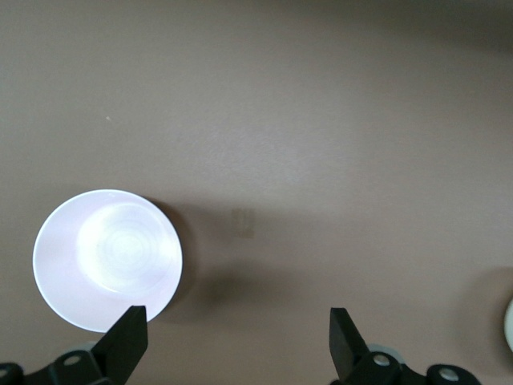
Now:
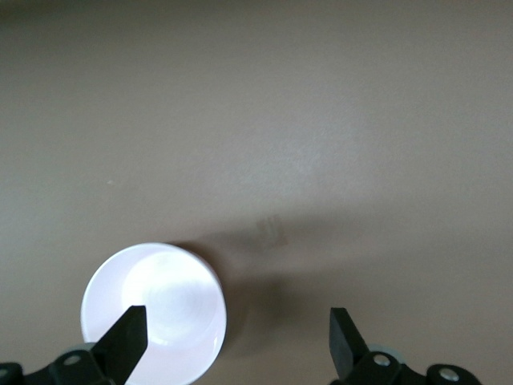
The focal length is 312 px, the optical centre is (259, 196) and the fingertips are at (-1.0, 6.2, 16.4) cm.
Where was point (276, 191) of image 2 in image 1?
[261, 188]
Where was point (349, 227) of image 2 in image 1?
[311, 242]
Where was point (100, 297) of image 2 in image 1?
[59, 226]
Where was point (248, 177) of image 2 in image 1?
[240, 166]
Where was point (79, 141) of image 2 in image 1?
[90, 66]
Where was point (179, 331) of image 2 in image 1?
[123, 282]
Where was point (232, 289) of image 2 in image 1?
[189, 260]
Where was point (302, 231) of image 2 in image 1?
[270, 231]
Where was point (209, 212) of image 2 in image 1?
[193, 183]
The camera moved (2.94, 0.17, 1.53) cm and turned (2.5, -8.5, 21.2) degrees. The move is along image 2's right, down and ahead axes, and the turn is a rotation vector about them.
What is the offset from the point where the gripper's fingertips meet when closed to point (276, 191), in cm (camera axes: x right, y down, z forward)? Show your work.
Match in image 1: (261, 188)
Lens distortion: small
With the camera's turn undone = (261, 188) rotated by (-2.5, 8.5, -21.2) degrees = (306, 193)
Shift in x = 306 - 276 = 30 px
Pixels from centre = 306 - 259 = 47 px
Depth = (focal length * move right - pixels from centre * move ahead) / shift = (312 * 2.94 - 47 * 1.53) / 30 = (917.28 - 71.91) / 30 = 845.37 / 30 = 28.2 cm
Right of the camera = (x - centre x) * depth / focal length = (276 - 259) * 28.2 / 312 = 1.5 cm
Down from the camera = (y - centre y) * depth / focal length = (191 - 196) * 28.2 / 312 = -0.5 cm
Offset = (right, down, depth) - fingertips = (1.5, -0.5, 28.2) - (-1.0, 6.2, 16.4) = (2.5, -6.7, 11.8) cm
Between the fingers? no
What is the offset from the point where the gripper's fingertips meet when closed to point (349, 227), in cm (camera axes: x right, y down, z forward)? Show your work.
Match in image 1: (311, 242)
Lens distortion: small
With the camera's turn undone = (311, 242) rotated by (-2.5, 8.5, -21.2) degrees = (376, 226)
Shift in x = 376 - 349 = 27 px
Pixels from centre = 376 - 259 = 117 px
Depth = (focal length * move right - pixels from centre * move ahead) / shift = (312 * 2.94 - 117 * 1.53) / 27 = (917.28 - 179.01) / 27 = 738.27 / 27 = 27.3 cm
Right of the camera ≈ 8.0 cm
Down from the camera ≈ 2.8 cm
Offset = (right, down, depth) - fingertips = (8.0, 2.8, 27.3) - (-1.0, 6.2, 16.4) = (9.0, -3.4, 10.9) cm
Between the fingers? no
